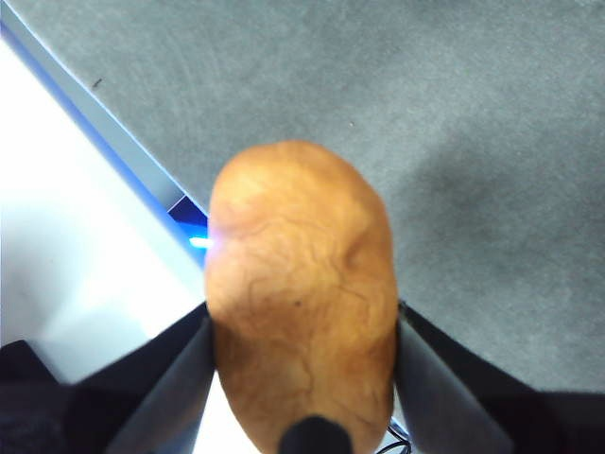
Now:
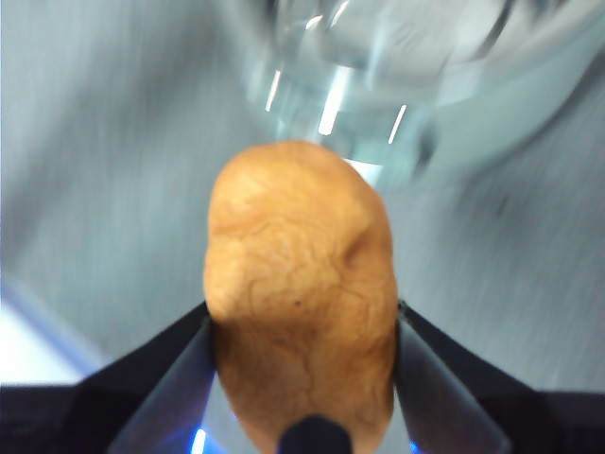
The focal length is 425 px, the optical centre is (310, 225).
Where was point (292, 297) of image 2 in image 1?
moved
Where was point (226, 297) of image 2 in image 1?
moved
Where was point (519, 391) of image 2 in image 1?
on the gripper
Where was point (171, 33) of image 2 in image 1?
out of view
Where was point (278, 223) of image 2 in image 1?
moved
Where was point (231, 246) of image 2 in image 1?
moved
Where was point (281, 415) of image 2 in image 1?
moved
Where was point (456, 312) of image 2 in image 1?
[538, 146]
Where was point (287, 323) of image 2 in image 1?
moved
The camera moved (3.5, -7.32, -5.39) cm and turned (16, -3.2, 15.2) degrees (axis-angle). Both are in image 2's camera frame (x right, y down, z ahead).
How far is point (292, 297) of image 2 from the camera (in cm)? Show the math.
In image 1: it moved, so can't triangulate
Depth: about 9.7 cm
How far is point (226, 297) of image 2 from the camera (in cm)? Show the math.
In image 1: it moved, so can't triangulate
Depth: about 10.2 cm
